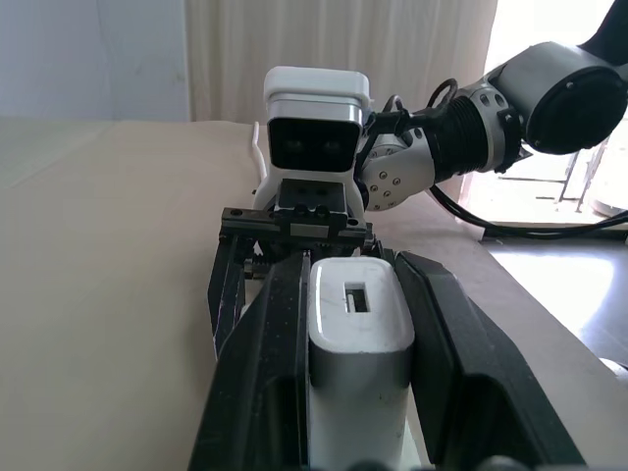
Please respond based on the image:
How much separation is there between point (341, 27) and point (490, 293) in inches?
39.96

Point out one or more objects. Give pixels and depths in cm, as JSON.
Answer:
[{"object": "charger", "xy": [358, 323], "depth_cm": 7.8}]

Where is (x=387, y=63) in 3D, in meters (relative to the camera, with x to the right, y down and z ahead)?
(0.215, -0.509, 1.126)

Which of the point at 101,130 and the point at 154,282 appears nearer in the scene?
the point at 154,282

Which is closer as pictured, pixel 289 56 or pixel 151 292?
pixel 151 292

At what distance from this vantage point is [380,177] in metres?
0.284

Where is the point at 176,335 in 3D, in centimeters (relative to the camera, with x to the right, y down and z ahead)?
(-8.0, 5.7, 22.3)

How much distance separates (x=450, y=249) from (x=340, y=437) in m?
0.286

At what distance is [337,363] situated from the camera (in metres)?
0.074

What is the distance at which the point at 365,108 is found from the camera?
19.0 cm

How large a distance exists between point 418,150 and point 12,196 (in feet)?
1.255

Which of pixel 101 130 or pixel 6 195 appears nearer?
pixel 6 195

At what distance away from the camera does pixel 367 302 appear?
8.4 centimetres

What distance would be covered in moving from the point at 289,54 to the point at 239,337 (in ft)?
3.892

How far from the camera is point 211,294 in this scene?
0.610 ft

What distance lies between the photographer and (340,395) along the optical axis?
0.253 feet

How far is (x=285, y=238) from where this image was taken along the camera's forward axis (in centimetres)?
19.7

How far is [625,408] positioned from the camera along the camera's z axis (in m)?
0.199
